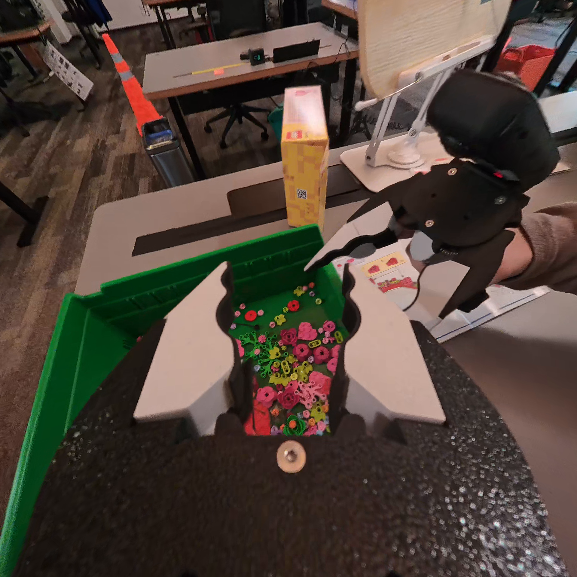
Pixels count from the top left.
Tell me the distance from the camera to the spot at (313, 207). Use centimeters. -> 38 centimeters
So which is further, the spot at (64, 248) or the spot at (506, 253)? -> the spot at (64, 248)
Say the depth of the spot at (115, 108). Use centimeters. -> 296 centimeters
how far away is the spot at (356, 343) from the camera in this shot
Use centimeters. -> 8 centimeters
For this image, determine the depth of the spot at (54, 197). Use centimeters. -> 198 centimeters
Give the depth of the spot at (349, 272) relative to the camera. Use centimeters. -> 12 centimeters
